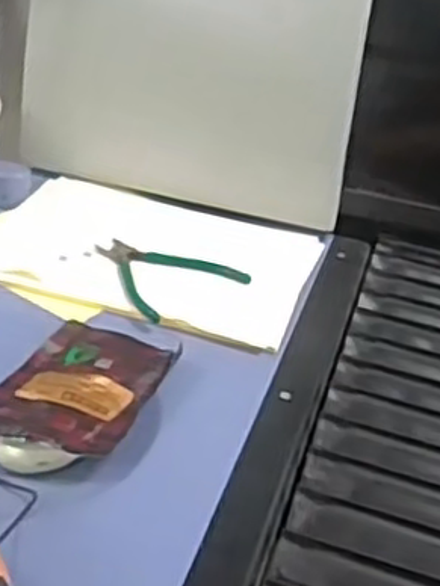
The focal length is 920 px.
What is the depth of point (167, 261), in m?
0.876
